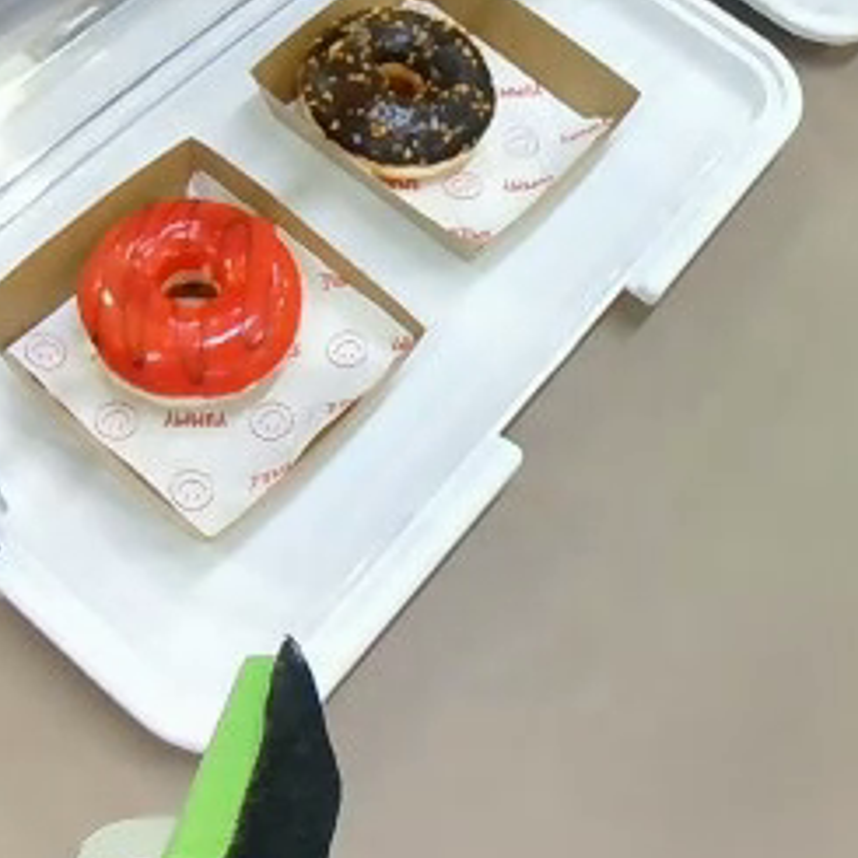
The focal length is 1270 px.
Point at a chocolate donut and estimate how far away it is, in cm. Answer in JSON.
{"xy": [393, 85], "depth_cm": 59.3}
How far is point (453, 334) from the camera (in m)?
0.548
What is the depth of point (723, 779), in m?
0.487
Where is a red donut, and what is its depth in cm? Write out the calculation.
Pixel: (190, 292)
Edge pixels: (78, 299), (299, 299)
Size in the image = 299 − 78 = 221 px
True size ≈ 9.2 cm
Depth = focal length × true size ÷ size in the image = 1270 × 9.2 ÷ 221 = 52.9 cm
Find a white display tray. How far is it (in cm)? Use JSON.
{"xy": [152, 607], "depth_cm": 45.9}
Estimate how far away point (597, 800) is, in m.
0.472
